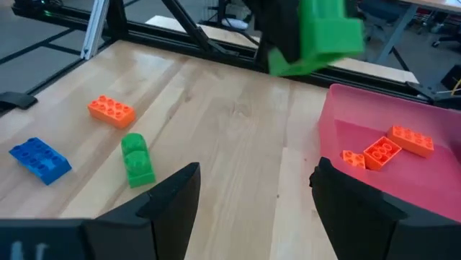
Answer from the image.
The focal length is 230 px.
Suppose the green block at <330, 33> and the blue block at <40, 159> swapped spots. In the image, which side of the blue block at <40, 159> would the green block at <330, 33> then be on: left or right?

left

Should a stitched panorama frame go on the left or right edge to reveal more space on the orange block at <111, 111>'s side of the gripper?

left

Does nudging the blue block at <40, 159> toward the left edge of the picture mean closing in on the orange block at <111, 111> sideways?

no

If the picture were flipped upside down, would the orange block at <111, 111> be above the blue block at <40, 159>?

no

